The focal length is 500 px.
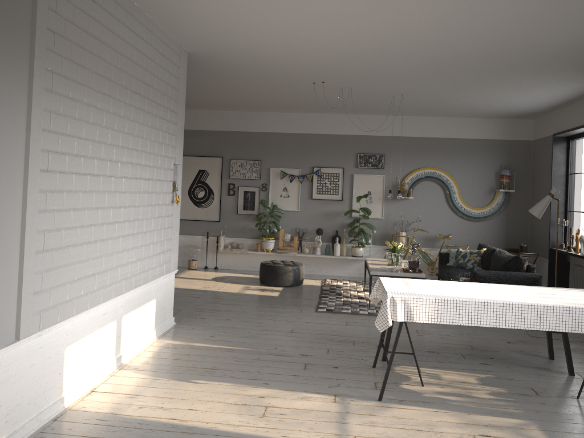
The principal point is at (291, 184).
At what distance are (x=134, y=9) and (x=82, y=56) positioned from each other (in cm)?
98

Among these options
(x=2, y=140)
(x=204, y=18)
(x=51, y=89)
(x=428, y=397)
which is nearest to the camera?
(x=2, y=140)

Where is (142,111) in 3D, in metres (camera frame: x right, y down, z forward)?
(-1.30, -0.64, 4.39)

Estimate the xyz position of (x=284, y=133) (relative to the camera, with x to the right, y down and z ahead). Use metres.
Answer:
(-0.15, -0.97, 9.51)

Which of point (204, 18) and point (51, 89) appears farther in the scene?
point (204, 18)

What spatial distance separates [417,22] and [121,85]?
8.27 ft

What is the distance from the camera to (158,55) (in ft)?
15.4

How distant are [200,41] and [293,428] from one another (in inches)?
146

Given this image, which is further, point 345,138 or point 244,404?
point 345,138

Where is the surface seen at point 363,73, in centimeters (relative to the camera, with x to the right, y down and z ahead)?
(88, -137, 623)

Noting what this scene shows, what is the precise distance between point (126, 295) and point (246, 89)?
4.08 m

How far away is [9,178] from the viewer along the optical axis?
8.95 ft

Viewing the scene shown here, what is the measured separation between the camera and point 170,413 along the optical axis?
334cm

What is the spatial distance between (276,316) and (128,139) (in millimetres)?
2983

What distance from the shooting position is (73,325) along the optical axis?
3.44 metres

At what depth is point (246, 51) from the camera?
5460mm

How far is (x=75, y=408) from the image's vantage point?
3.35 meters

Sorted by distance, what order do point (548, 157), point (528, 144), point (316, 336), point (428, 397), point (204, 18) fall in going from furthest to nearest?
point (528, 144) → point (548, 157) → point (316, 336) → point (204, 18) → point (428, 397)

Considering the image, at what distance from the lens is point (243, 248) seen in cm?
943

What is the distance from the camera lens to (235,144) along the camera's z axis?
31.5 feet

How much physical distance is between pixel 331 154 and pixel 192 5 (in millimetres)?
5548

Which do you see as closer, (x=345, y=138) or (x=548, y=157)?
(x=548, y=157)

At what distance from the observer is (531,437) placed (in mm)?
3213
